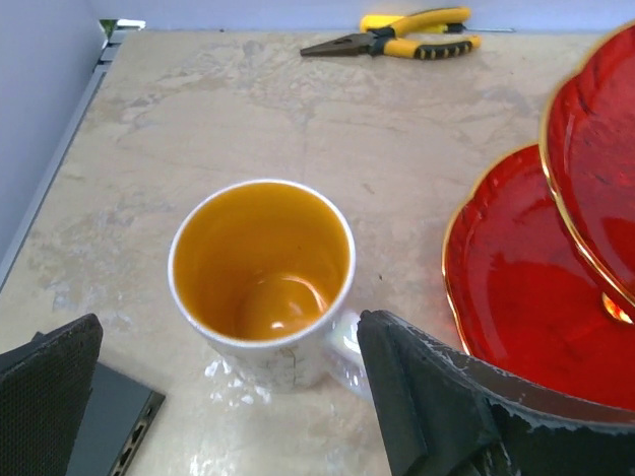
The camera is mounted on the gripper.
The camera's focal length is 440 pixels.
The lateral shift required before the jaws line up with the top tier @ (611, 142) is 17.2 cm right.
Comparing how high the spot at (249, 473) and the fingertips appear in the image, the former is lower.
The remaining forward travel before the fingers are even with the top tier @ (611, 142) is 9.1 cm.
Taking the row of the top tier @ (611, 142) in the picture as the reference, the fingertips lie below it.
